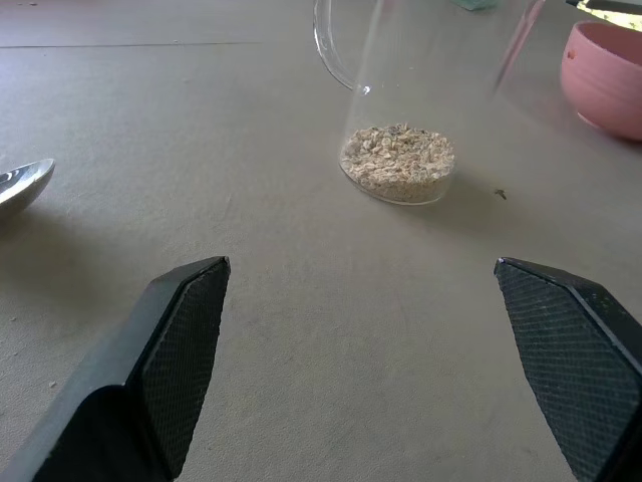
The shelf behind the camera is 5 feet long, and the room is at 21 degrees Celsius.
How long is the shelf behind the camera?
5 feet
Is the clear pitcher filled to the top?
No, only the bottom of it is filled.
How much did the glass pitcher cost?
Can't tell from a photo.
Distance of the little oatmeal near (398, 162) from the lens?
Roughly 216 millimetres
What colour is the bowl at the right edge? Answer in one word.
Pink
